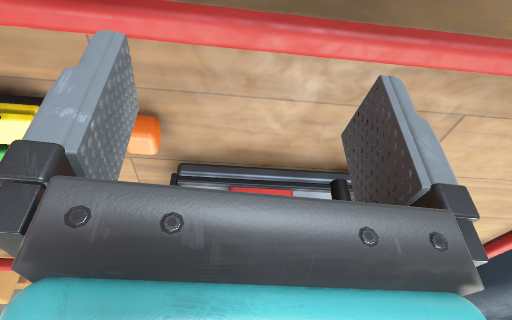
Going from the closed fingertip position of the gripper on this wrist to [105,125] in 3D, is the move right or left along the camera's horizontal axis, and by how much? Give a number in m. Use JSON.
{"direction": "left", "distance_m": 0.045}

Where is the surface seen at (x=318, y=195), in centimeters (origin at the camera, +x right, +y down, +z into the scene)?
(10.4, 5.9, 51.1)

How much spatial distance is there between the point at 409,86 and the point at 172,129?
0.298m

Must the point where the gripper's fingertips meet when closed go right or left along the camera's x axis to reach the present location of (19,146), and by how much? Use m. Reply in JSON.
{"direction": "left", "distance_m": 0.053}

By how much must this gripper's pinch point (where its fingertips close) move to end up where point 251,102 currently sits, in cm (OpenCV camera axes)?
(-0.4, -4.2, 24.4)

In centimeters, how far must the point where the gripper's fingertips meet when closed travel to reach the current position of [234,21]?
16.1

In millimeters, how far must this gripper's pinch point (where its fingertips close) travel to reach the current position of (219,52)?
207

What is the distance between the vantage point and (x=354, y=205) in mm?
73

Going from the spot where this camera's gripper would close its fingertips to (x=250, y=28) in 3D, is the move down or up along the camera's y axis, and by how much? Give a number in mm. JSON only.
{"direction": "up", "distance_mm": 85}

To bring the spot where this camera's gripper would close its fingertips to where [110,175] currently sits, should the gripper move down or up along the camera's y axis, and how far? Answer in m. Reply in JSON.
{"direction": "down", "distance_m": 0.033}

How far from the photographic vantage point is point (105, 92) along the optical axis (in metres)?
0.091

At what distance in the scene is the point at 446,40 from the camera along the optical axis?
0.927 ft

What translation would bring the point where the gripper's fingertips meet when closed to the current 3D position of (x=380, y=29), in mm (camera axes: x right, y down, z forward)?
(115, -90, 151)

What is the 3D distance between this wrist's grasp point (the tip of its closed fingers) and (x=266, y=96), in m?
0.242

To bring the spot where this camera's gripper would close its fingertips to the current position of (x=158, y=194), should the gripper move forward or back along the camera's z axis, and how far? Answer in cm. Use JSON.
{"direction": "back", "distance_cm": 6.3}

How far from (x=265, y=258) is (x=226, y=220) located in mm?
11

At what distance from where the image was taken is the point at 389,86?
0.117 metres

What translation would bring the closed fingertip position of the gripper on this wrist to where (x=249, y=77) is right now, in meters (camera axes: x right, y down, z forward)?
(-0.006, -0.064, 0.213)

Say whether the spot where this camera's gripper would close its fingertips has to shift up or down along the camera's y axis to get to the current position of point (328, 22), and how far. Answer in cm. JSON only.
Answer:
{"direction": "up", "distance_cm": 9.5}

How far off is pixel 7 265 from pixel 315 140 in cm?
88.4
